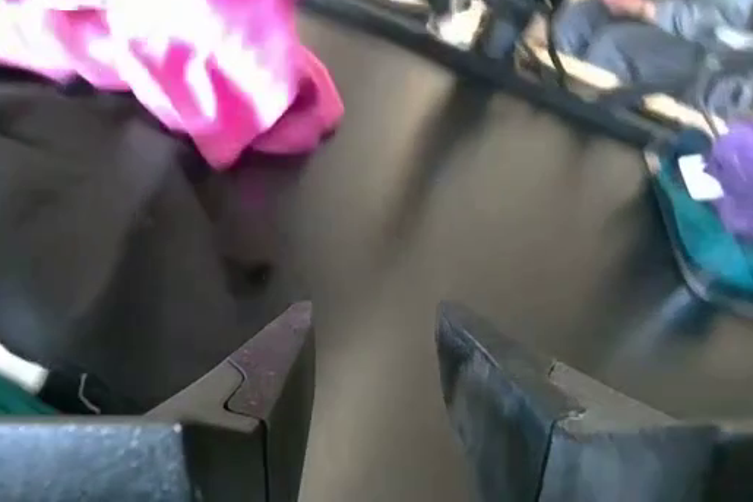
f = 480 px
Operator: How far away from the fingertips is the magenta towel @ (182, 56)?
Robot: about 27.5 centimeters
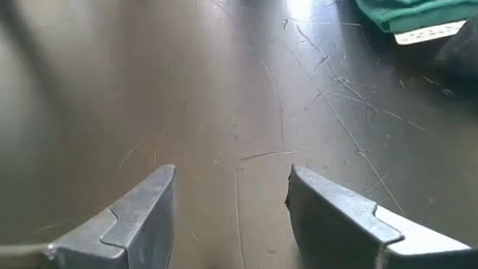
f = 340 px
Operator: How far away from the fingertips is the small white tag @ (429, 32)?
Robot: about 13.0 centimeters
